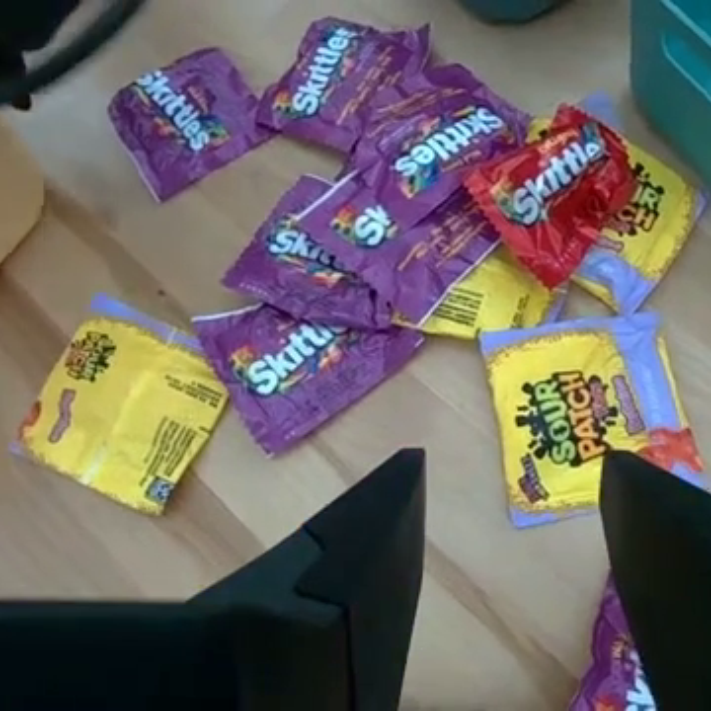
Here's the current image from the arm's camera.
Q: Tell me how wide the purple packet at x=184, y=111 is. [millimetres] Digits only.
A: 69
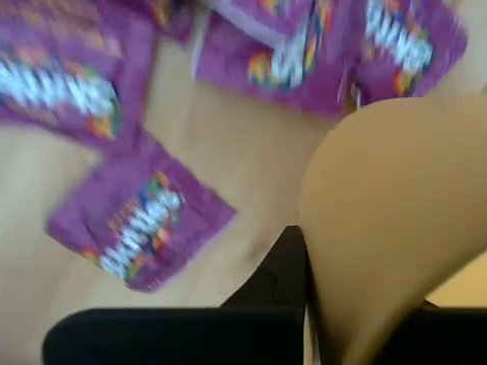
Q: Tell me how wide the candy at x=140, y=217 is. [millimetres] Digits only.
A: 70
